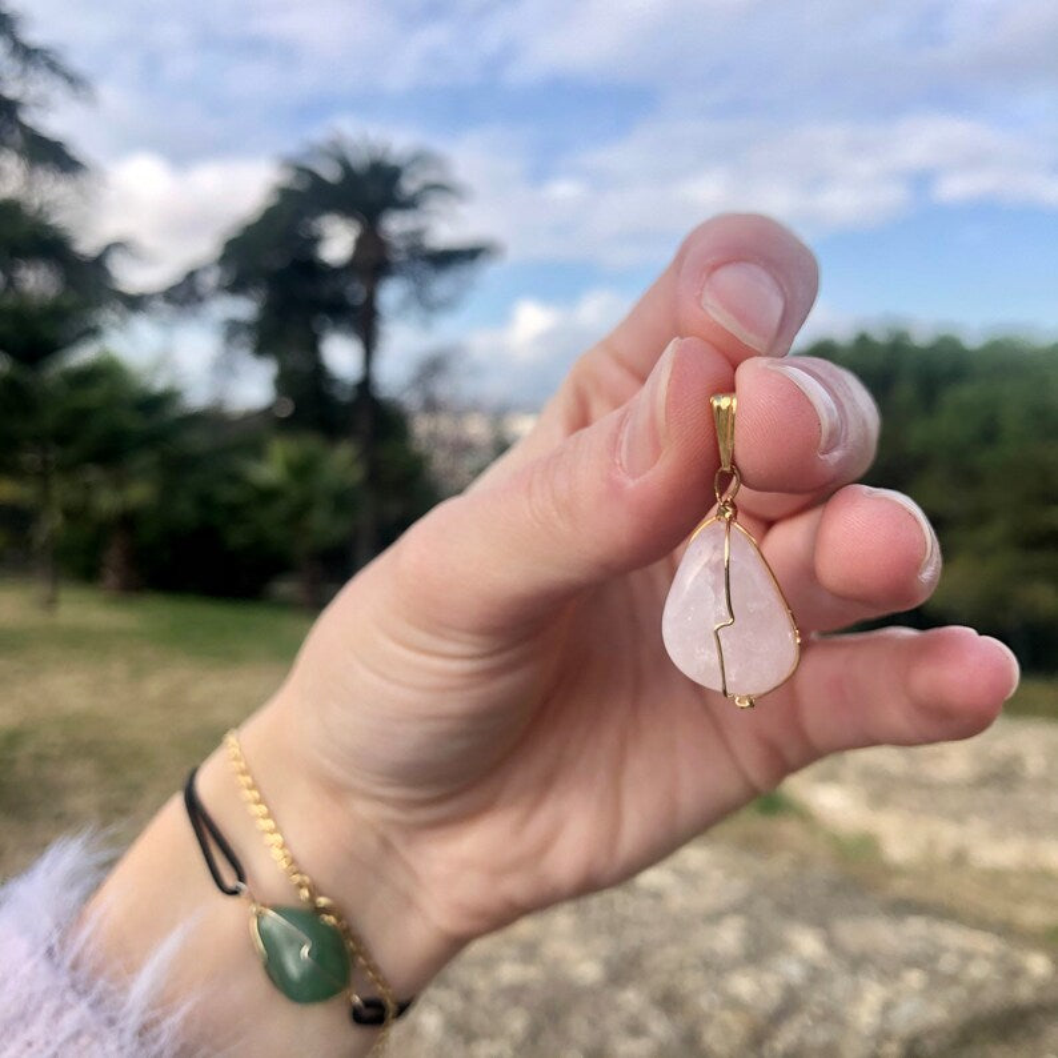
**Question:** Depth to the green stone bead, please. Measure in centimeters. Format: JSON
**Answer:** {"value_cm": 24.3}

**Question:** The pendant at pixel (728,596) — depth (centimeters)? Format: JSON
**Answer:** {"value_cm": 19.3}

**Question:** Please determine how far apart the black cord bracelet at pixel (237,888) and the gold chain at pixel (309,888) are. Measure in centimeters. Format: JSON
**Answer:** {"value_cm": 1.2}

